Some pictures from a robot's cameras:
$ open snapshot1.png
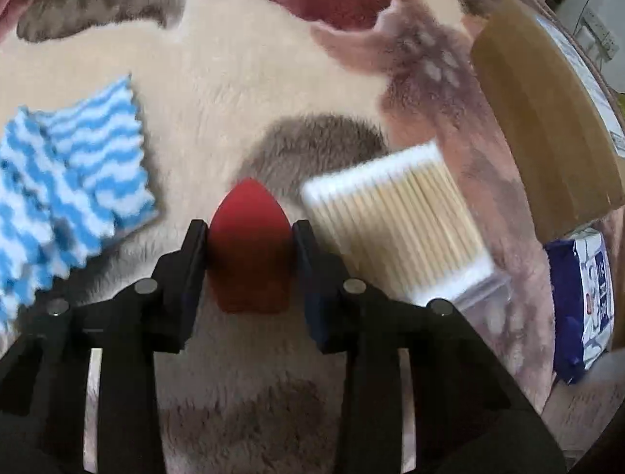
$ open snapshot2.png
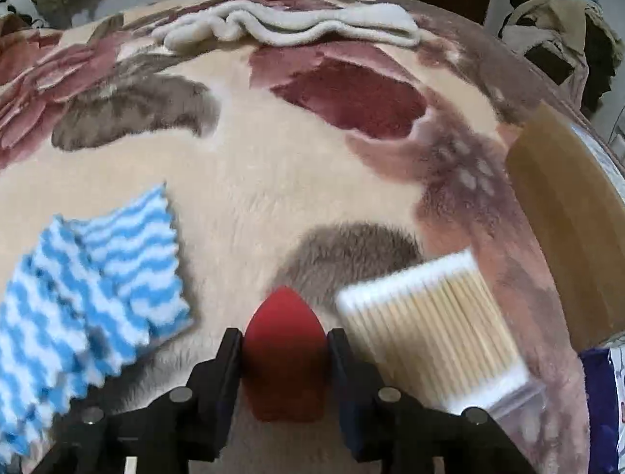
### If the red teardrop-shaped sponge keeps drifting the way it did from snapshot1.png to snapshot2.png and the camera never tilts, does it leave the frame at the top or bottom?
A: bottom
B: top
A

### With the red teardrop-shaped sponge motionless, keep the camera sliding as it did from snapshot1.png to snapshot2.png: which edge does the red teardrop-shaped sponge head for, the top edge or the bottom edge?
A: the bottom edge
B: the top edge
A

